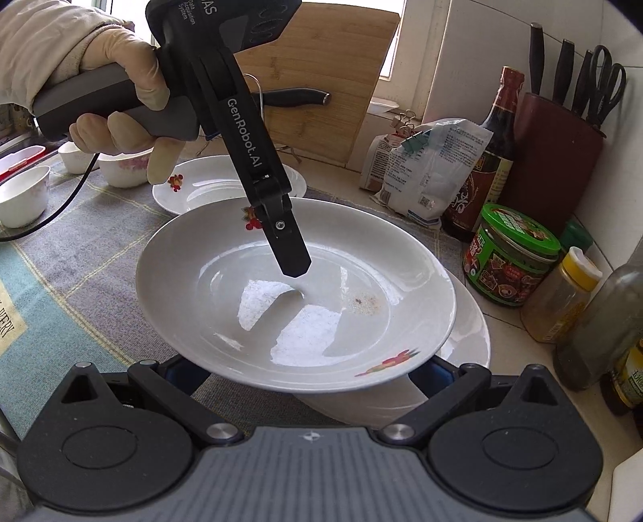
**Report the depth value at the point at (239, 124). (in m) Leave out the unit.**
0.110

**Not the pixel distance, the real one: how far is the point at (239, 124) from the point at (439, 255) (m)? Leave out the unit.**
0.287

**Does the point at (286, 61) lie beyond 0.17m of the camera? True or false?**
true

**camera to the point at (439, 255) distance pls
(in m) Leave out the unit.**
0.329

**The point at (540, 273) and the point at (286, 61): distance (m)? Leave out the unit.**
0.436

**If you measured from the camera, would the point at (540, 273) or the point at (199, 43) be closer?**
point at (199, 43)

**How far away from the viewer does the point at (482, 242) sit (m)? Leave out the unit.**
0.278

